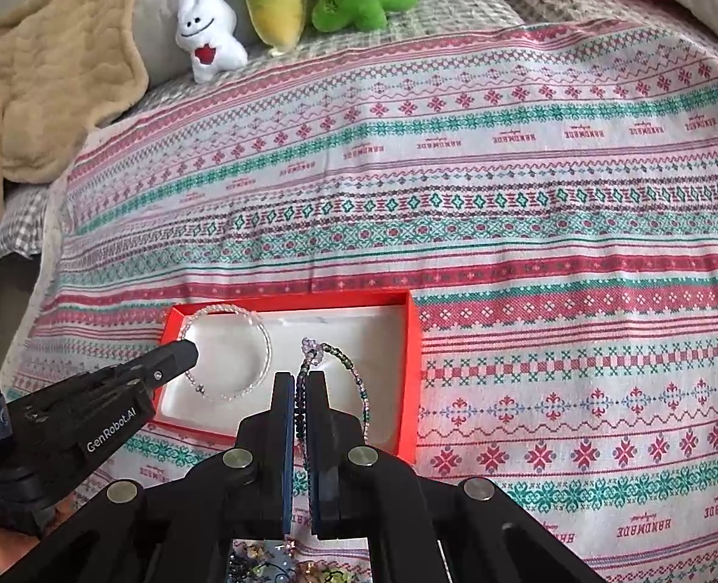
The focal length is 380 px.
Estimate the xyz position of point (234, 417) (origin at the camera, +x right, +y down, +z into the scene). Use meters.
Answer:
(-0.079, 0.082, 0.223)

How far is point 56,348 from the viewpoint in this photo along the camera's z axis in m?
0.346

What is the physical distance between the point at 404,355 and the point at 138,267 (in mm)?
326

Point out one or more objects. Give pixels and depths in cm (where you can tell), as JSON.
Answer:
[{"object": "beige blanket", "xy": [56, 59], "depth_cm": 57.0}, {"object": "green bead bracelet", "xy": [361, 395]}, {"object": "patterned bedspread", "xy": [555, 242], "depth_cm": 24.4}]

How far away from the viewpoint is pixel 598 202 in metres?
0.250

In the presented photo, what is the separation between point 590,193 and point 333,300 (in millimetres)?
227

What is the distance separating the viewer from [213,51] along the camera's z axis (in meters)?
0.511

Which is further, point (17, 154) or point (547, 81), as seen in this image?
point (17, 154)

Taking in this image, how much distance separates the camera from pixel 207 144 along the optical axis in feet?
1.370

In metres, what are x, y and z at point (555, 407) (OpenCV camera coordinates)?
(0.123, 0.070, 0.198)

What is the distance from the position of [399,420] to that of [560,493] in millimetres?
113

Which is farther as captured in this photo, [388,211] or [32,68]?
[32,68]

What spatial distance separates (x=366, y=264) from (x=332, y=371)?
0.303ft

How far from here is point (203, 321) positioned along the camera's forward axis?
26.4cm

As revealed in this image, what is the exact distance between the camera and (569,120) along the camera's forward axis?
28.0 cm

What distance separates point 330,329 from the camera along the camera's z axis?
235mm

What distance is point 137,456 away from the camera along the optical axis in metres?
0.248

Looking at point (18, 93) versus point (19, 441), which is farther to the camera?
point (18, 93)
